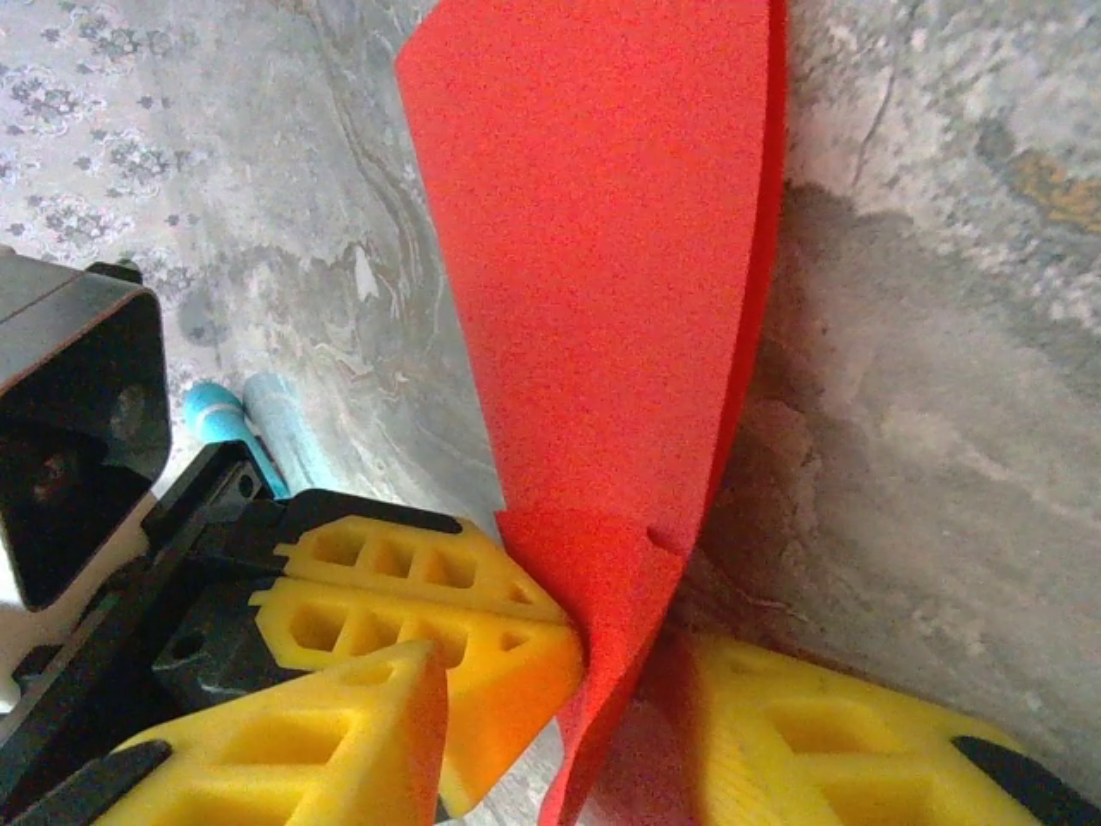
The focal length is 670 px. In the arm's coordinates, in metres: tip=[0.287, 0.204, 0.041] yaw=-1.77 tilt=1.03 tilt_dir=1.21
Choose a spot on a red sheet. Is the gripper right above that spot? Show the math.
Red sheet: pixel (597, 138)
Where the gripper would land: (677, 619)
Gap right in the image ≈ -0.022 m
Gap up in the image ≈ 0.071 m
Image right, in the arm's axes = (cos(yaw), sin(yaw)) = (cos(-1.77), sin(-1.77)) = (-0.198, -0.980)
Image up, in the arm's axes = (-sin(yaw), cos(yaw)) = (0.980, -0.198)
Move = gap right × image right + gap up × image up = -0.022 × (-0.198, -0.980) + 0.071 × (0.980, -0.198) = (0.074, 0.008) m
Target = tip + move = (0.287, 0.204) + (0.074, 0.008) = (0.361, 0.212) m
Distance to move = √(0.074² + 0.008²) = 0.074 m
Lined up (within 0.02 m)? 0.074 ≥ 0.02, so no
